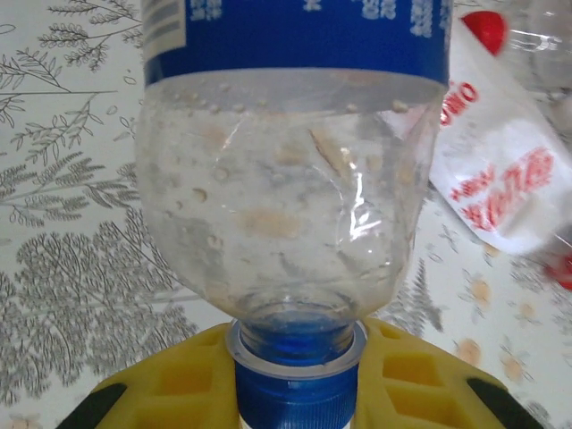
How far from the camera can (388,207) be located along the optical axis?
66mm

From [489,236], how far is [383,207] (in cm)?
19.6

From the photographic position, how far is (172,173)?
67 millimetres

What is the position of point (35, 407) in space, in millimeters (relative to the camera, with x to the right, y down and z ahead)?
(-129, 98, 176)

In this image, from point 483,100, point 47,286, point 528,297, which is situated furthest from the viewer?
point 528,297

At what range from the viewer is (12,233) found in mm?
182

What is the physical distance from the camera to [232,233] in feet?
0.211

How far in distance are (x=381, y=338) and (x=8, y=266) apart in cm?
19.5

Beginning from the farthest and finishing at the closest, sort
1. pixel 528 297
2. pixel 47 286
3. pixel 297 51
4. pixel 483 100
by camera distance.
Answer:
1. pixel 528 297
2. pixel 483 100
3. pixel 47 286
4. pixel 297 51

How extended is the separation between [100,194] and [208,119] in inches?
6.28

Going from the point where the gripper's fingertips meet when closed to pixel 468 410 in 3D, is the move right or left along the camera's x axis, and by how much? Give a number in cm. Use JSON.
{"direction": "right", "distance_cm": 2.6}

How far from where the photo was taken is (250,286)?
2.65 inches

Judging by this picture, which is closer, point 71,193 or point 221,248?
point 221,248

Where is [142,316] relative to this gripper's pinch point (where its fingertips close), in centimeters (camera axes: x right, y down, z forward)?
(-8.3, 2.2, 9.8)

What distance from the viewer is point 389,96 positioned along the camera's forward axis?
0.061m

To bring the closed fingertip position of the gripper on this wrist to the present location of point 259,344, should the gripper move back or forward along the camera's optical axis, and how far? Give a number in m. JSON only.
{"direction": "back", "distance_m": 0.022}

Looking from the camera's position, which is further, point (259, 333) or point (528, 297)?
point (528, 297)

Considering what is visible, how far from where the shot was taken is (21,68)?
19.1 centimetres

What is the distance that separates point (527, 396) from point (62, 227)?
319mm

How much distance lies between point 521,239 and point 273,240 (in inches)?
8.70

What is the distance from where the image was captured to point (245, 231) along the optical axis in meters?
0.064

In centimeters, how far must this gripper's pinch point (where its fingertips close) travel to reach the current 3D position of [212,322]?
11.9

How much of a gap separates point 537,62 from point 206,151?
0.280 m

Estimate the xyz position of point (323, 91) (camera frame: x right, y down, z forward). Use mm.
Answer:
(6, -21, 58)

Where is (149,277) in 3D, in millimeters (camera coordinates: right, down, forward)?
(-78, 35, 194)

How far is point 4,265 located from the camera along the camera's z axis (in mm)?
179

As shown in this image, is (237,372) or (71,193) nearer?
(237,372)
